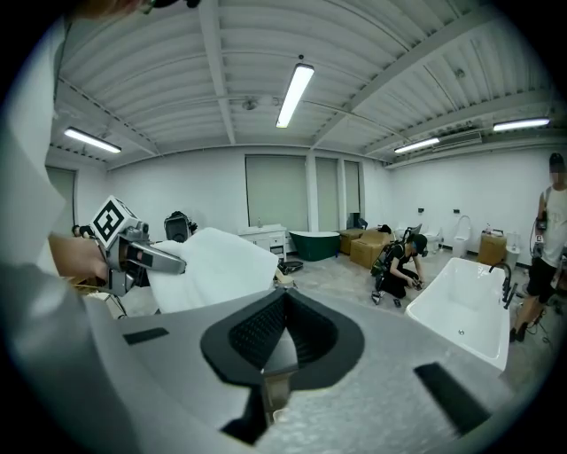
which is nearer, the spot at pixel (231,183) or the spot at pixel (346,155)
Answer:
the spot at pixel (231,183)
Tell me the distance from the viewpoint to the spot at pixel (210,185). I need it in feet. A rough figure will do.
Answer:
9 ft
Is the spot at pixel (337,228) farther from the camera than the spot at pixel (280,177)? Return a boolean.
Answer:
true
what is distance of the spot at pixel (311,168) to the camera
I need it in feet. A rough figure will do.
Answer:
11 ft
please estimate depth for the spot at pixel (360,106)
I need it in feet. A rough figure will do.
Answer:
5 ft
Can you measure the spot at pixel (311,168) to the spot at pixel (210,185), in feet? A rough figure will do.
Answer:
8 ft
